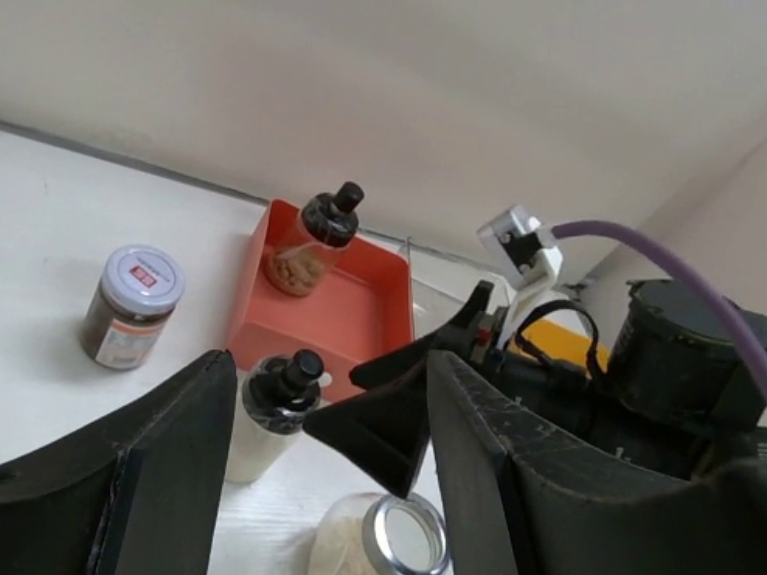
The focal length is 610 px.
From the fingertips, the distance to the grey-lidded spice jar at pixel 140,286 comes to 0.345 metres.
